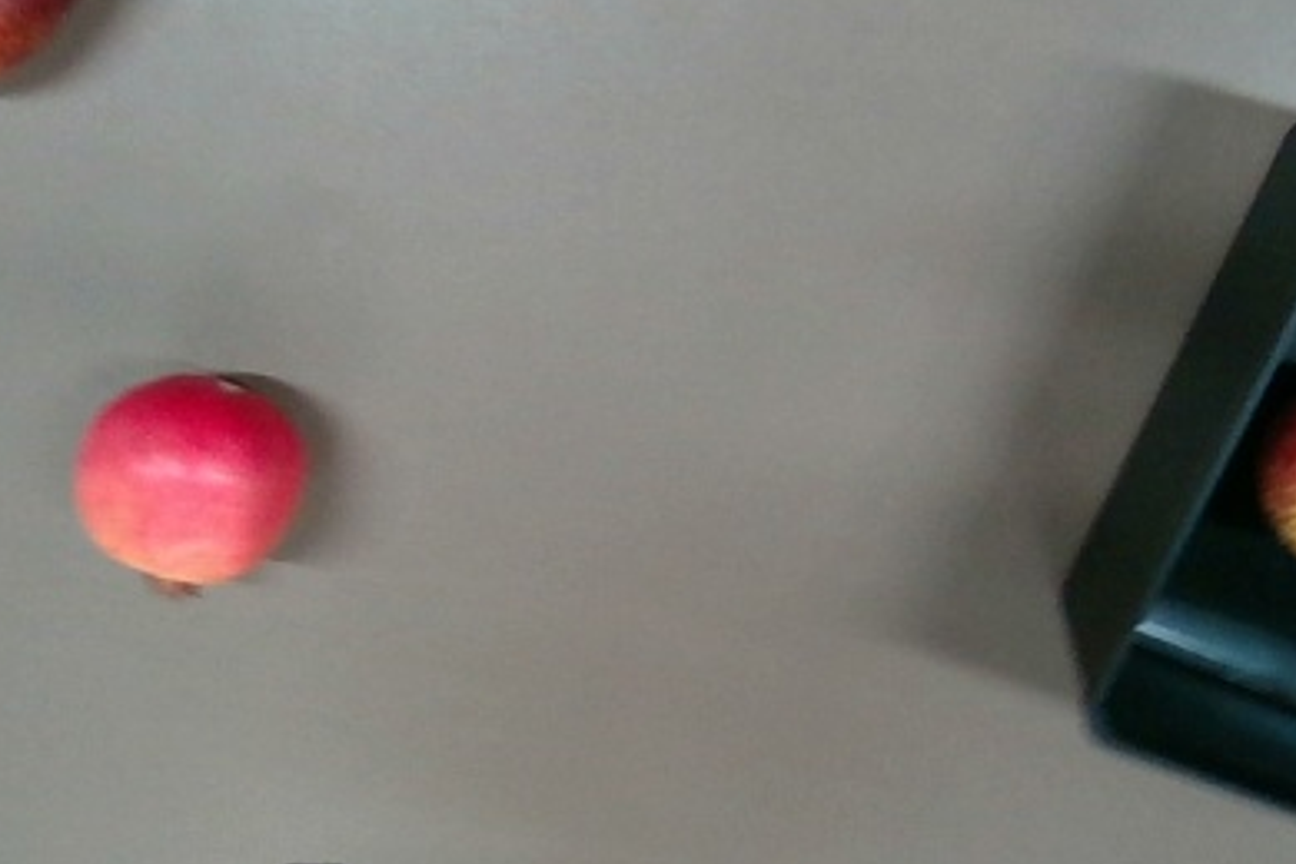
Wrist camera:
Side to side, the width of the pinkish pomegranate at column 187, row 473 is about 7.5 centimetres.
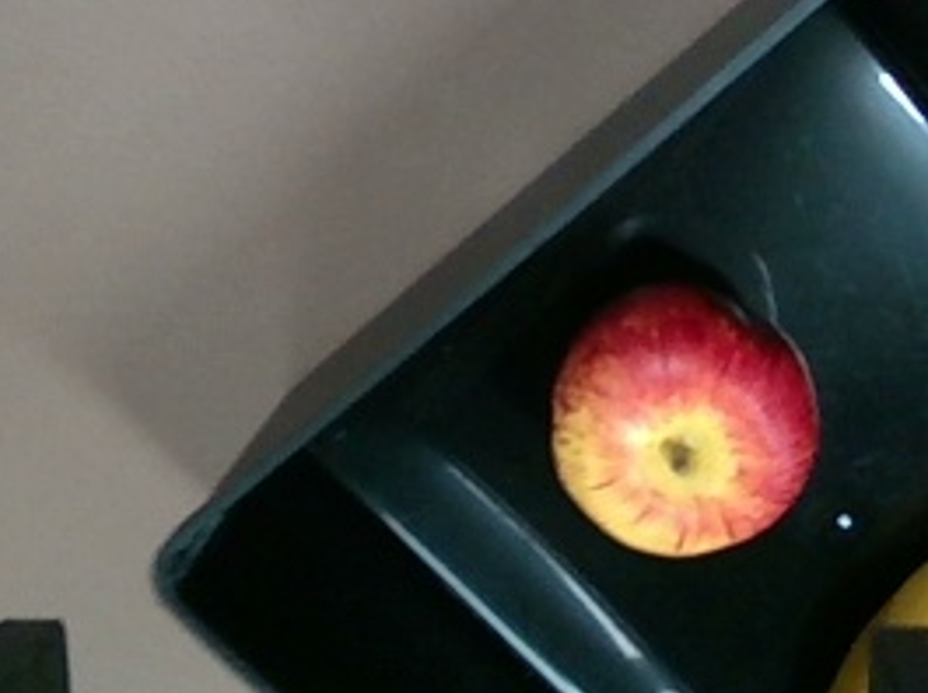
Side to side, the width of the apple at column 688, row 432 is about 7.2 centimetres.
